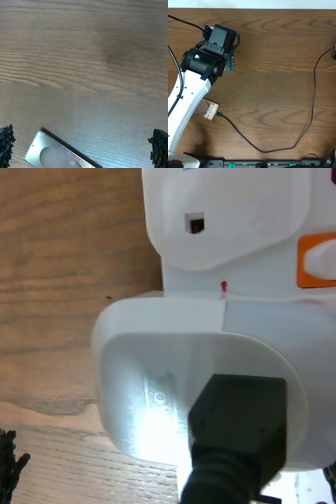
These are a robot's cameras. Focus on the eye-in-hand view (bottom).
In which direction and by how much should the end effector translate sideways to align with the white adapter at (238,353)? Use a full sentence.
Compared with the fingertips, the white adapter at (238,353) sits off to the side by 0.8 inches to the right.
